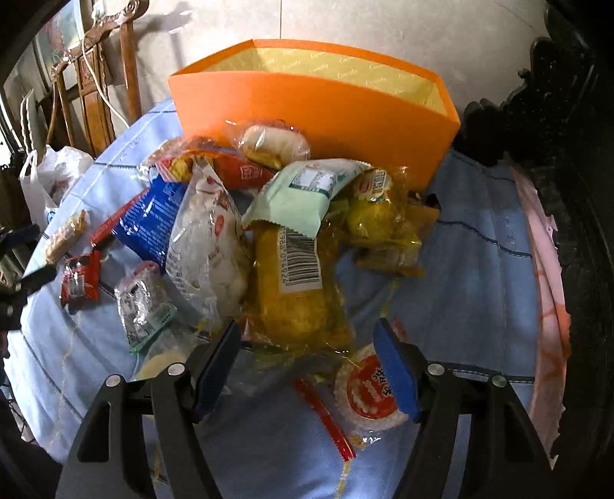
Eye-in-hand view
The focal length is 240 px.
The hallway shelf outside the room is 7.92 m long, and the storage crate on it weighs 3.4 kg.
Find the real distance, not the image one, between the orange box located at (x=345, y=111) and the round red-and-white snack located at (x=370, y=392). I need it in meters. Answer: roughly 0.25 m
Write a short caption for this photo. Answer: A robot gripper reaches towards a pile of packaged snacks on a cloth-covered table.
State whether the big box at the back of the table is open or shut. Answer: The box is open at the top.
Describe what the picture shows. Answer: Black gripper fingers are in front of a heap of wrapped food packets on a blue cloth, with an open orange box behind them and a carved wooden chair at the upper left.
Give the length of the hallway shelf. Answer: 7.92 m
